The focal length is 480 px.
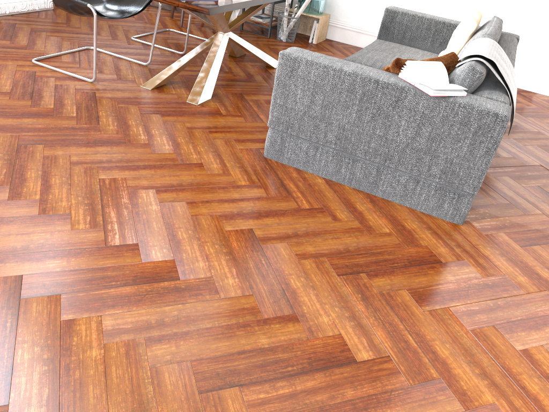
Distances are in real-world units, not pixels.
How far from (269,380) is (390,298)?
0.69m

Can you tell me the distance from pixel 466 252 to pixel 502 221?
0.49 m

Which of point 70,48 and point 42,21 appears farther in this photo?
point 42,21

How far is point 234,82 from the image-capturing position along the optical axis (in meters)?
4.05

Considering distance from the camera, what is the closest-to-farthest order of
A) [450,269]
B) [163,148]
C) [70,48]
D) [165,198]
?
[450,269] < [165,198] < [163,148] < [70,48]

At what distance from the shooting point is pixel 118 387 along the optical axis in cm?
148

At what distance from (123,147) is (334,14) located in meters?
4.02

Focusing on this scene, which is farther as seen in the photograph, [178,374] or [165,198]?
[165,198]

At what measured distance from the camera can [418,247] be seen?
2.37m

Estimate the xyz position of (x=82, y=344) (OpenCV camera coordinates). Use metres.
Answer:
(-0.64, 0.43, 1.59)

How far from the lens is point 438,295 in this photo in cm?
207

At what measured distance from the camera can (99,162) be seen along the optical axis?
260cm

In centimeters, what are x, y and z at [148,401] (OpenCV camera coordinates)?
(-38, 56, 145)

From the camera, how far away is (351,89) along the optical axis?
253 cm

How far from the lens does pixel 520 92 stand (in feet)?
17.0

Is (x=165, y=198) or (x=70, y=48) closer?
(x=165, y=198)

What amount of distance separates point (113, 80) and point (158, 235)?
2.03 meters

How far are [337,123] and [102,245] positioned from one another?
1406 millimetres

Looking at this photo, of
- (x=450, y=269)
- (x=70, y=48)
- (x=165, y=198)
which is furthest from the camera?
(x=70, y=48)

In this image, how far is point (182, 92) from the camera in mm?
3673

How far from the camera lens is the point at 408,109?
245 centimetres

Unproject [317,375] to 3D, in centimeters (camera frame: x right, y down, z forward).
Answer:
(15, 54, 163)

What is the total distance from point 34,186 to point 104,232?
0.52 meters
